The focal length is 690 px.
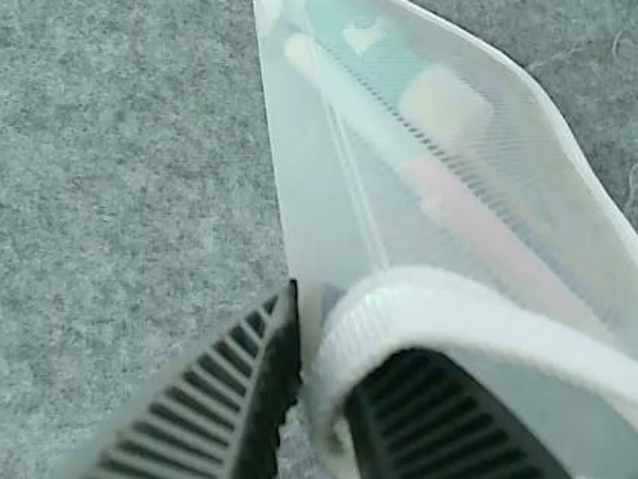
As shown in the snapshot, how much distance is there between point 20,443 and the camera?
269 mm

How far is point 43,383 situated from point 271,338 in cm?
18.7

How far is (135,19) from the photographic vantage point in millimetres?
275

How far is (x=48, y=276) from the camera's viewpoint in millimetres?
271

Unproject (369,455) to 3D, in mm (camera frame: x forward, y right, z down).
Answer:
(93, 7, 29)

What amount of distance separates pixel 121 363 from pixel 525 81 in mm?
193

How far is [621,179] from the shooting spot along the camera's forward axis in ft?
0.904

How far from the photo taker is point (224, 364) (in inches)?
4.19

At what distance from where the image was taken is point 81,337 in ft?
0.888

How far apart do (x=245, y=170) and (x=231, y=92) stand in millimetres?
31

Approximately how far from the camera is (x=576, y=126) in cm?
27.6

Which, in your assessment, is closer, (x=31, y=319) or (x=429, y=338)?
(x=429, y=338)

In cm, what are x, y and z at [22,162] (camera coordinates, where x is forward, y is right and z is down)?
(27.3, -11.2, -2.9)

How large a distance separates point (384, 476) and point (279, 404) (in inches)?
1.16

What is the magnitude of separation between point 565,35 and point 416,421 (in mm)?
232

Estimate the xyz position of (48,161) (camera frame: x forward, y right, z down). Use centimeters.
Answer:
(27.2, -10.2, -3.0)

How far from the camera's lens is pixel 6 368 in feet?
0.886

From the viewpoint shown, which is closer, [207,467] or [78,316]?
[207,467]

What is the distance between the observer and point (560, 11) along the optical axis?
278 mm

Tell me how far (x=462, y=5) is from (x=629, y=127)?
86 millimetres

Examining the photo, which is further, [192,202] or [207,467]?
[192,202]
